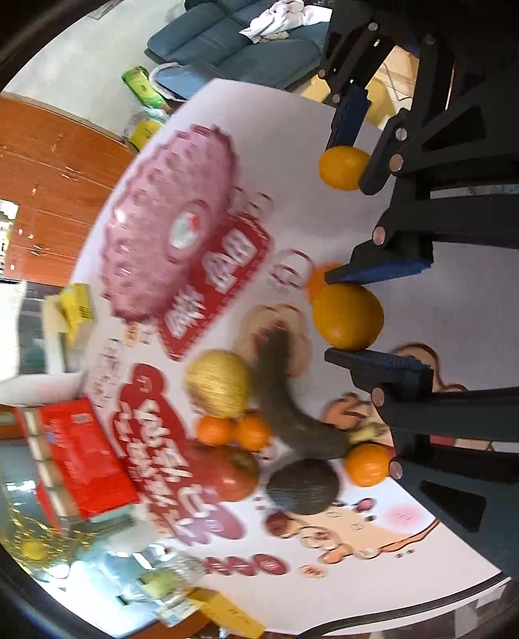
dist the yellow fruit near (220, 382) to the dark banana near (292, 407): 6.8 cm
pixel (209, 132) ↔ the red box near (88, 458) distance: 59.9 cm
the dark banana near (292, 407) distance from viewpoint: 21.1 cm
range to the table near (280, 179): 25.5 cm
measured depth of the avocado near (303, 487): 17.1 cm
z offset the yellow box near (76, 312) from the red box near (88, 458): 8.2 cm
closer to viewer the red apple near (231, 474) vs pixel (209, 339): the red apple near (231, 474)
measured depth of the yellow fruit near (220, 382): 20.9 cm
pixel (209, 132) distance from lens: 22.8 cm
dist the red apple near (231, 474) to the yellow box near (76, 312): 47.8 cm
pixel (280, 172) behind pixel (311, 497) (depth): 9.0 cm
